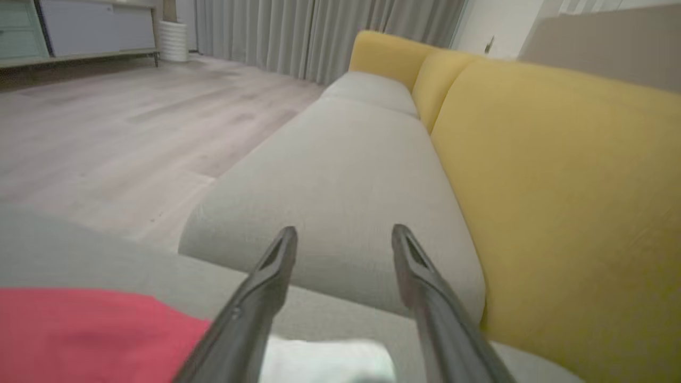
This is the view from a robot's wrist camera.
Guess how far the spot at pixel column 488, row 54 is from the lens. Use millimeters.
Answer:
1642 mm, roughly.
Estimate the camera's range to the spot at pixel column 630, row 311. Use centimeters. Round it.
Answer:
I'd say 32 cm.
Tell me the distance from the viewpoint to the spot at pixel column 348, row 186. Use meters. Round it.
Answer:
The spot at pixel column 348, row 186 sits about 0.56 m away.
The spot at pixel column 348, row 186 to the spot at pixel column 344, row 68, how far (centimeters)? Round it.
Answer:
The distance is about 301 cm.
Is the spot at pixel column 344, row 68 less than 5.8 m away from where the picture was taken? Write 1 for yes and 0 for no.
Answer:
1
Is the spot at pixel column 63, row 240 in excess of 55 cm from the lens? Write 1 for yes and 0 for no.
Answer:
0
